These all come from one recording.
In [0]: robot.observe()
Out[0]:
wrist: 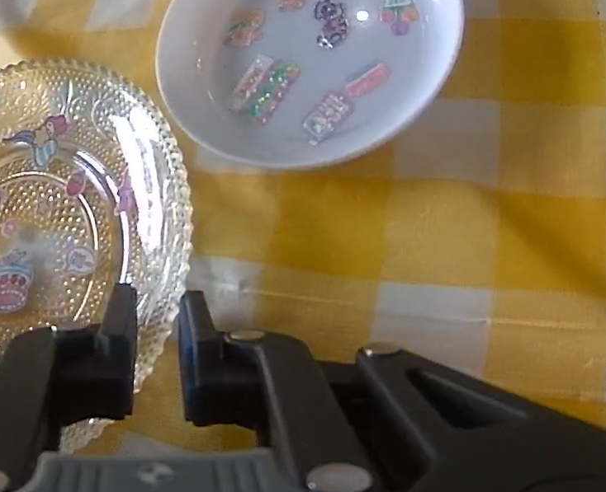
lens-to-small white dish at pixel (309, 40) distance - 18.3 cm
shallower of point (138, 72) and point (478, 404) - Point (478, 404)
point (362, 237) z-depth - 16.4 cm
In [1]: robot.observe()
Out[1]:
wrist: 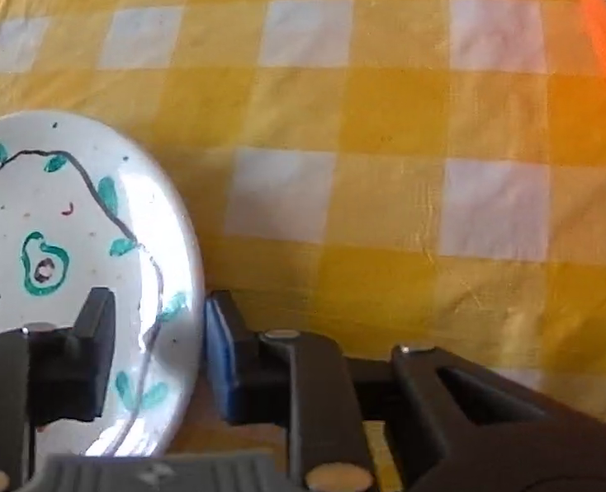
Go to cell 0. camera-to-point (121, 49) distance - 20.7 cm
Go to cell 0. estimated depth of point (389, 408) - 7.9 cm
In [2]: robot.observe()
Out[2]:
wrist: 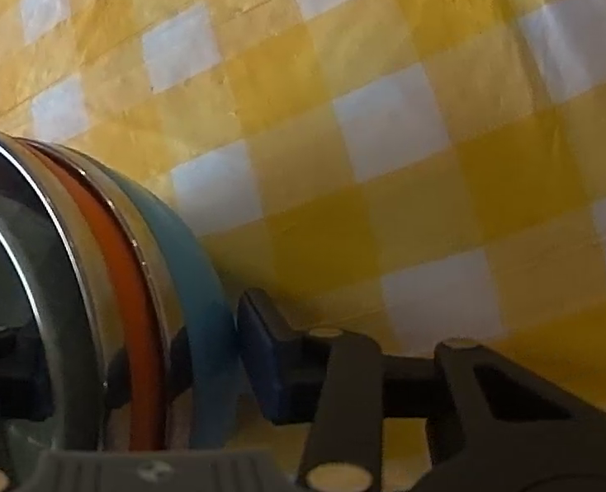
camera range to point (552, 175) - 15.7 cm
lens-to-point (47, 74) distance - 23.3 cm
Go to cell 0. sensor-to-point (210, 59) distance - 18.9 cm
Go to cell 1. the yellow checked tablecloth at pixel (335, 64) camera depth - 18.3 cm
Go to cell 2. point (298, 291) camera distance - 18.6 cm
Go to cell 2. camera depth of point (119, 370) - 10.6 cm
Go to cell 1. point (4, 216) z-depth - 17.4 cm
